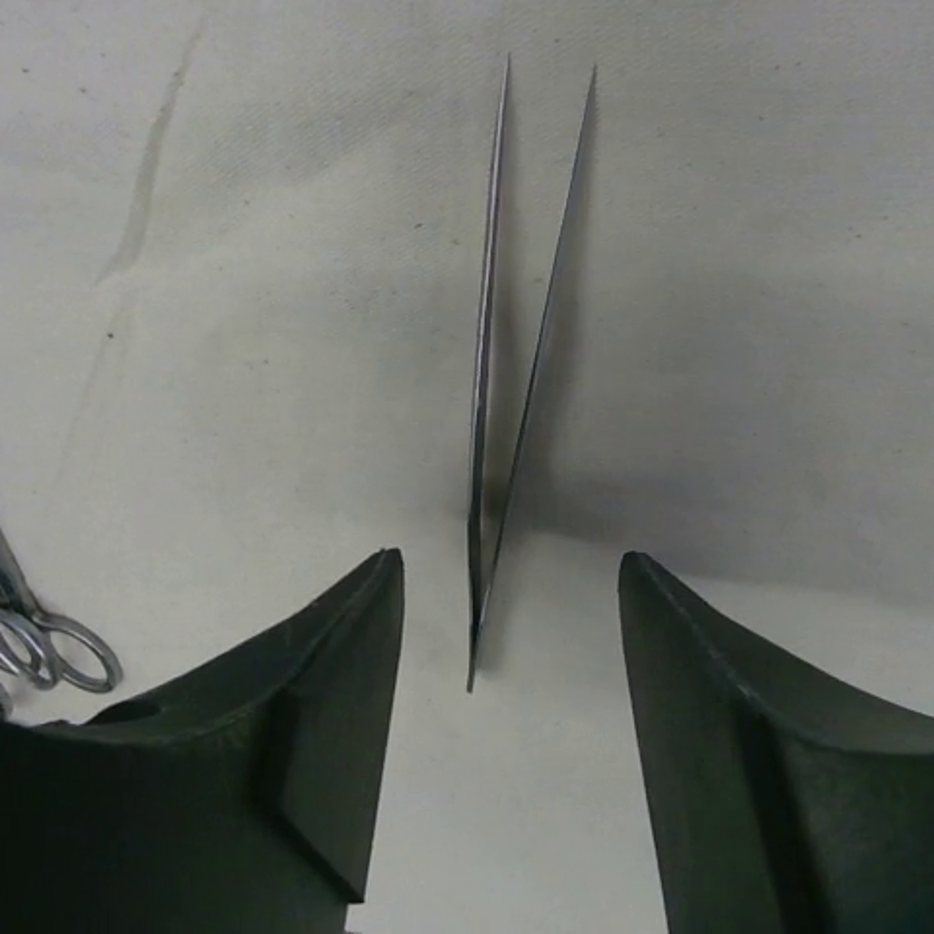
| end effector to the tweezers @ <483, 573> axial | 1 cm |
